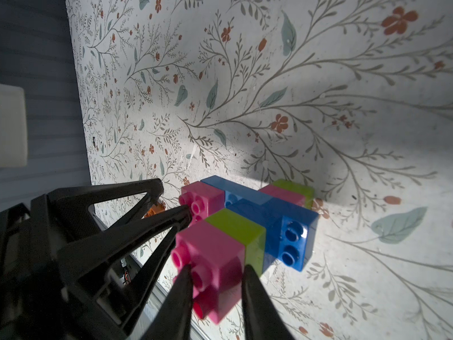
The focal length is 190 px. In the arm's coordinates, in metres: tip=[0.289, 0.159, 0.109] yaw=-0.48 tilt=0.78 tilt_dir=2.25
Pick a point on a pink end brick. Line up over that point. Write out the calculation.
Pink end brick: pixel (206, 248)
Going straight down, the gripper lands at: (221, 275)
Error right in the picture ≈ -0.002 m
Error up in the picture ≈ 0.016 m
Picture right, in the arm's axes = (cos(yaw), sin(yaw)) = (cos(-0.48), sin(-0.48)) = (0.887, -0.462)
Picture up, in the arm's axes = (-sin(yaw), cos(yaw)) = (0.462, 0.887)
Move = error right × picture right + error up × picture up = -0.002 × (0.887, -0.462) + 0.016 × (0.462, 0.887) = (0.006, 0.015) m
Target = tip + move = (0.289, 0.159) + (0.006, 0.015) = (0.295, 0.174) m
Length of the move = √(0.006² + 0.015²) = 0.016 m
Lined up to begin with (within 0.02 m)? 0.016 < 0.02, so yes
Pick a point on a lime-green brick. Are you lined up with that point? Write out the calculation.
Lime-green brick: pixel (242, 229)
Going straight down, the gripper lands at: (221, 275)
Error right in the picture ≈ 0.001 m
Error up in the picture ≈ 0.016 m
Picture right, in the arm's axes = (cos(yaw), sin(yaw)) = (cos(-0.48), sin(-0.48)) = (0.887, -0.462)
Picture up, in the arm's axes = (-sin(yaw), cos(yaw)) = (0.462, 0.887)
Move = error right × picture right + error up × picture up = 0.001 × (0.887, -0.462) + 0.016 × (0.462, 0.887) = (0.008, 0.014) m
Target = tip + move = (0.289, 0.159) + (0.008, 0.014) = (0.297, 0.173) m
Length of the move = √(0.008² + 0.014²) = 0.016 m
Lined up (within 0.02 m)? 0.016 < 0.02, so yes
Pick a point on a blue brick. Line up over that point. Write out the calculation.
Blue brick: pixel (236, 191)
Going straight down, the gripper lands at: (221, 275)
Error right in the picture ≈ -0.029 m (as if seen from straight overhead; perspective puts the point's pixel right of the landing spot)
Error up in the picture ≈ 0.022 m
Picture right, in the arm's axes = (cos(yaw), sin(yaw)) = (cos(-0.48), sin(-0.48)) = (0.887, -0.462)
Picture up, in the arm's axes = (-sin(yaw), cos(yaw)) = (0.462, 0.887)
Move = error right × picture right + error up × picture up = -0.029 × (0.887, -0.462) + 0.022 × (0.462, 0.887) = (-0.016, 0.033) m
Target = tip + move = (0.289, 0.159) + (-0.016, 0.033) = (0.273, 0.192) m
Length of the move = √((-0.016)² + 0.033²) = 0.037 m
Lined up to begin with (within 0.02 m)? 0.037 ≥ 0.02, so no
